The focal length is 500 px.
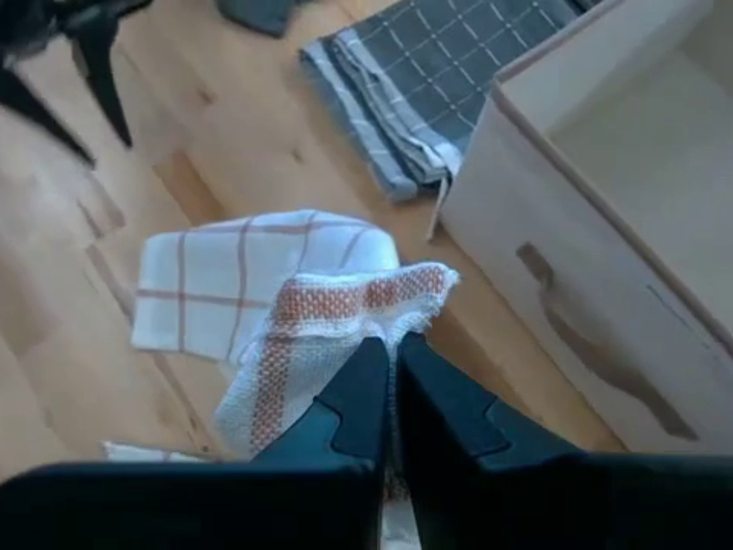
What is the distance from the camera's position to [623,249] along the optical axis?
9.11 inches

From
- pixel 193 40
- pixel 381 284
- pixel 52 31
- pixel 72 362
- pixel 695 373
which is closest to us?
pixel 381 284

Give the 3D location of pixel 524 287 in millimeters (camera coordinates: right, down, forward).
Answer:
(112, 9, 355)

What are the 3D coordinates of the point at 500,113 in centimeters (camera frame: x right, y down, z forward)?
(6.6, -7.9, 24.5)

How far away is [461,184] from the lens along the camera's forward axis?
33.6 cm

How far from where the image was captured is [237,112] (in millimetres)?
452

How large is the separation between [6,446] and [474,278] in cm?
39.6

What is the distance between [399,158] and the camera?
434 mm

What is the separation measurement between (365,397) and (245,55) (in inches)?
18.52

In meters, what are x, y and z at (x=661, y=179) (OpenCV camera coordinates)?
(0.256, -0.083, 0.435)

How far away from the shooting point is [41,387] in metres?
0.381

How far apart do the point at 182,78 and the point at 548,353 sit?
410 mm

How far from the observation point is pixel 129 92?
1.481ft

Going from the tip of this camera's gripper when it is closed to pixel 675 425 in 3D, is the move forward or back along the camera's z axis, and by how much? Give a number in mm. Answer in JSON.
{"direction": "forward", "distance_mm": 188}

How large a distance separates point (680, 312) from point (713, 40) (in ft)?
1.119

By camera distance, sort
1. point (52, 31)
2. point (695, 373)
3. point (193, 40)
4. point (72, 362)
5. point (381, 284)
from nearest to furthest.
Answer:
point (381, 284), point (695, 373), point (52, 31), point (72, 362), point (193, 40)

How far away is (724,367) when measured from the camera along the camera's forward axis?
227 mm

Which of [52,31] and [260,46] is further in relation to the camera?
[260,46]

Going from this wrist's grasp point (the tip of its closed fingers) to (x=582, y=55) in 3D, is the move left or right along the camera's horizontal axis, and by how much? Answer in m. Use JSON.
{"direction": "right", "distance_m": 0.117}

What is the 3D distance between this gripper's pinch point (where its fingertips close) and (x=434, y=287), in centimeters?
2.1

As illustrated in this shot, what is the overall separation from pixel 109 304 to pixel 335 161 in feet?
0.753

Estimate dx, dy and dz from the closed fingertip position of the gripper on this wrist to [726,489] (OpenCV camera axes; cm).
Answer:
(1.9, -0.4, -7.5)

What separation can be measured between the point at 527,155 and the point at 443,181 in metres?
0.174

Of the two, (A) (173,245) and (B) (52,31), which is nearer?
(B) (52,31)

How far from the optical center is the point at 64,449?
0.370 meters

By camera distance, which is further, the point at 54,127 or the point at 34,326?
the point at 34,326

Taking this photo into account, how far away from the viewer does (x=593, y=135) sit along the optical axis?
1.443ft
